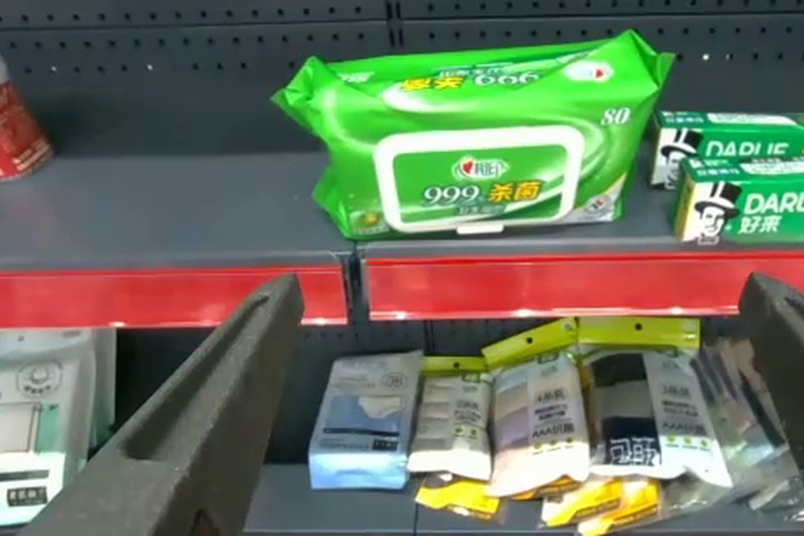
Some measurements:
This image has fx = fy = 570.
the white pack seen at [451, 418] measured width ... 9.0 centimeters
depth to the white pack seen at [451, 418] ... 71.8 centimeters
